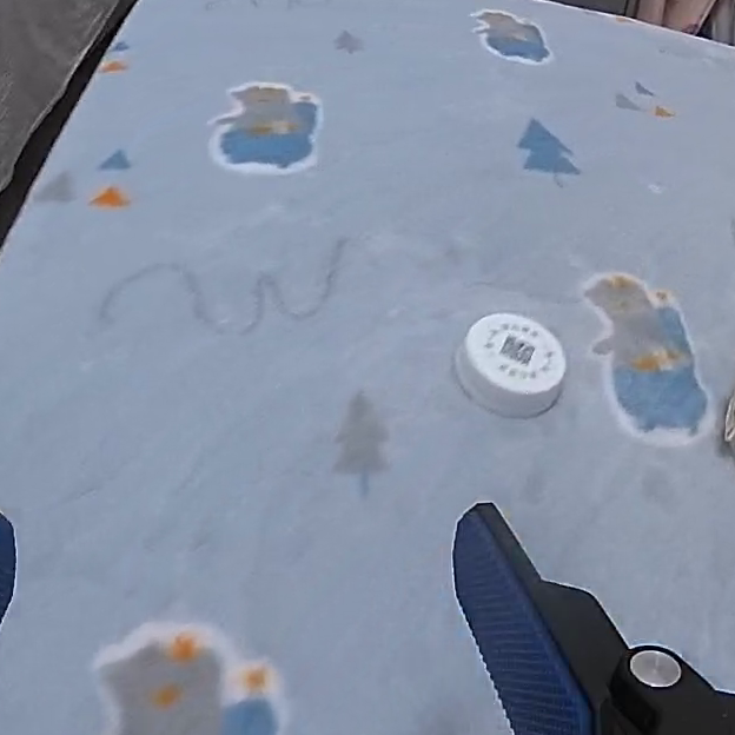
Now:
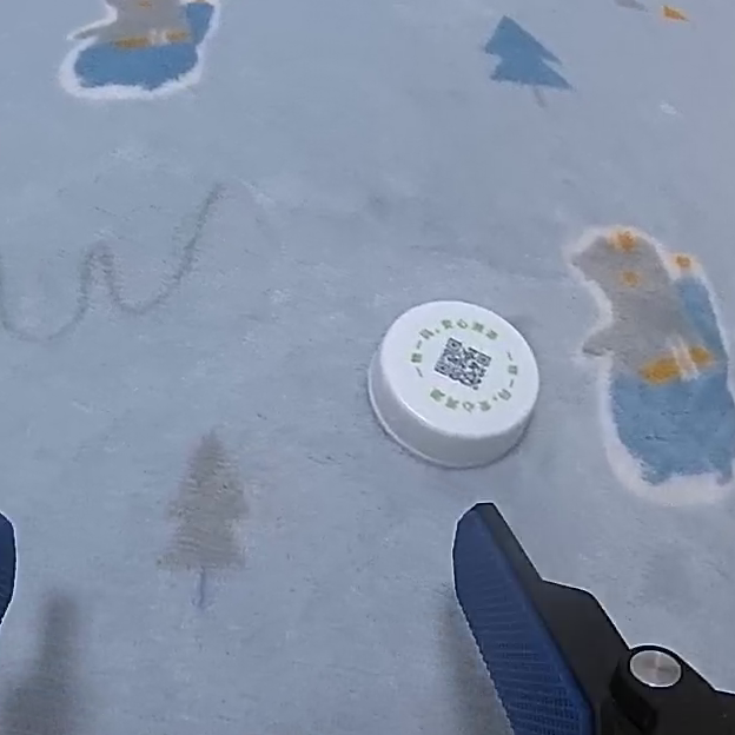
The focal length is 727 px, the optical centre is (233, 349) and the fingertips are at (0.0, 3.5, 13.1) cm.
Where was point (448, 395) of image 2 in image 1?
[510, 368]
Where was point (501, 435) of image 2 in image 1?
[545, 392]
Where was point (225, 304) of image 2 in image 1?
[359, 314]
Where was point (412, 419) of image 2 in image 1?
[488, 381]
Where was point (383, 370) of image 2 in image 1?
[468, 352]
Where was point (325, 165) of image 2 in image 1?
[413, 226]
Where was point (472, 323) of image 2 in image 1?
[522, 326]
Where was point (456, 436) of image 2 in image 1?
[516, 392]
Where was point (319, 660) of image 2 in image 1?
[440, 526]
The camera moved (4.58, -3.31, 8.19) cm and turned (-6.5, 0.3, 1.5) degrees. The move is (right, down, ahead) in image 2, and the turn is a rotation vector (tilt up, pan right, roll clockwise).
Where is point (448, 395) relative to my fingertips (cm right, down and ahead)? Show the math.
Match in image 1: (510, 368)
Lens distortion: small
Corrected for the turn = (510, 368) rotated by (6.5, -0.3, -1.5) degrees = (506, 278)
Shift in y = 278 − 395 = -117 px
Pixels from centre = 278 − 349 = -71 px
Depth = (focal length × move down − pixels from centre × move ahead) ÷ shift = (727 × (-3.31) − (-71) × 8.19) ÷ (-117) = (-2406.37 − (-581.49)) ÷ (-117) = -1824.88 ÷ (-117) = 15.6 cm
Right of the camera ≈ 4.8 cm
Down from the camera ≈ 1.0 cm
Offset = (right, down, depth) − fingertips = (4.8, 1.0, 15.6) − (0.0, 3.5, 13.1) = (4.8, -2.5, 2.5) cm
Between the fingers? no
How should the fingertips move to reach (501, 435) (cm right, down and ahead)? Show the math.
Match in image 1: (545, 392)
Lens distortion: large, but it mostly cancels out here
Corrected for the turn = (545, 392) rotated by (6.5, -0.3, -1.5) degrees = (541, 301)
Shift in y = 301 − 435 = -134 px
Pixels from centre = 301 − 349 = -48 px
Depth = (focal length × move down − pixels from centre × move ahead) ÷ shift = (727 × (-3.31) − (-48) × 8.19) ÷ (-134) = (-2406.37 − (-393.12)) ÷ (-134) = -2013.25 ÷ (-134) = 15.0 cm
Right of the camera ≈ 5.9 cm
Down from the camera ≈ 1.9 cm
Offset = (right, down, depth) − fingertips = (5.9, 1.9, 15.0) − (0.0, 3.5, 13.1) = (5.9, -1.6, 1.9) cm
Between the fingers? no
